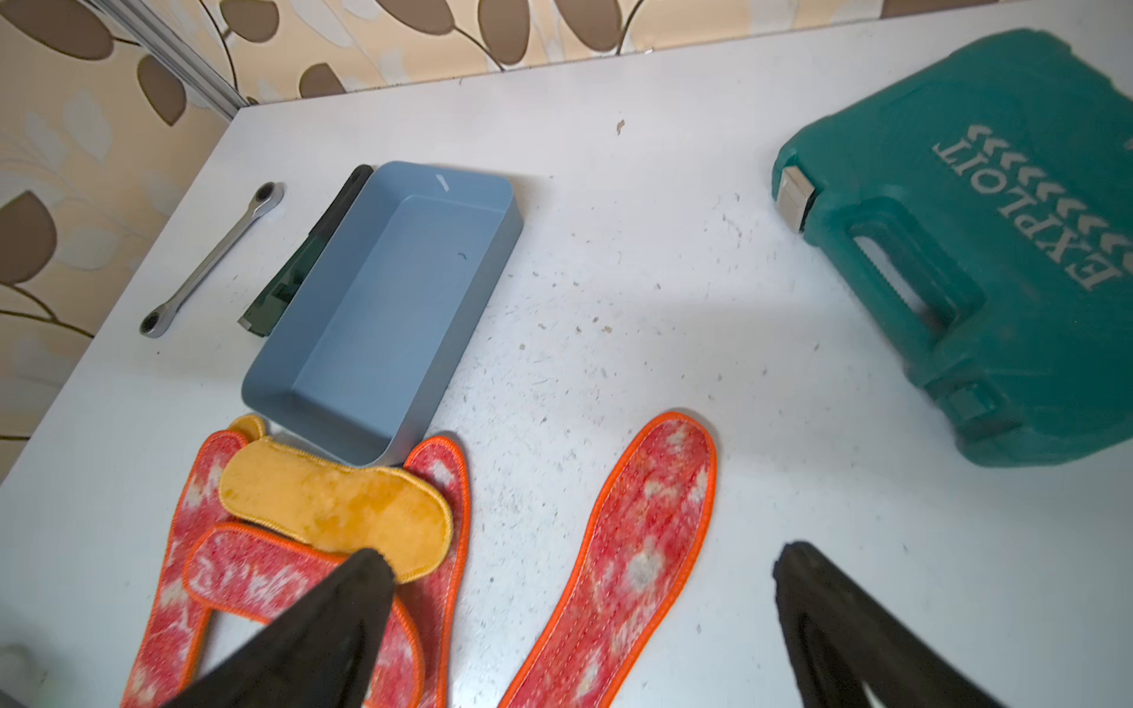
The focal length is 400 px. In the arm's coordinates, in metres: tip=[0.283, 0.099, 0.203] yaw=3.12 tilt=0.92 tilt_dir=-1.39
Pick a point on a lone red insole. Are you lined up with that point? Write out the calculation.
Lone red insole: at (637, 552)
Where the gripper would land if lowered vertically: (649, 553)
Error right in the picture ≈ -0.007 m
Error up in the picture ≈ 0.000 m
Picture right, in the arm's axes = (cos(yaw), sin(yaw)) = (cos(3.12), sin(3.12)) = (-1.000, 0.022)
Picture up, in the arm's axes = (-sin(yaw), cos(yaw)) = (-0.022, -1.000)
Move = error right × picture right + error up × picture up = -0.007 × (-1.000, 0.022) + 0.000 × (-0.022, -1.000) = (0.007, 0.000) m
Goal = tip + move = (0.283, 0.099) + (0.007, 0.000) = (0.290, 0.099) m
Length of the move = √(0.007² + 0.000²) = 0.007 m
Lined up (within 0.02 m)? 0.007 < 0.02, so yes
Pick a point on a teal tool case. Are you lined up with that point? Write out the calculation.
Teal tool case: at (981, 245)
Where the gripper would land if lowered vertically: (649, 553)
Error right in the picture ≈ 0.208 m
Error up in the picture ≈ 0.156 m
Picture right, in the arm's axes = (cos(yaw), sin(yaw)) = (cos(3.12), sin(3.12)) = (-1.000, 0.022)
Picture up, in the arm's axes = (-sin(yaw), cos(yaw)) = (-0.022, -1.000)
Move = error right × picture right + error up × picture up = 0.208 × (-1.000, 0.022) + 0.156 × (-0.022, -1.000) = (-0.211, -0.151) m
Goal = tip + move = (0.283, 0.099) + (-0.211, -0.151) = (0.072, -0.052) m
Length of the move = √((-0.211)² + (-0.151)²) = 0.259 m
Lined up (within 0.02 m)? 0.259 ≥ 0.02, so no
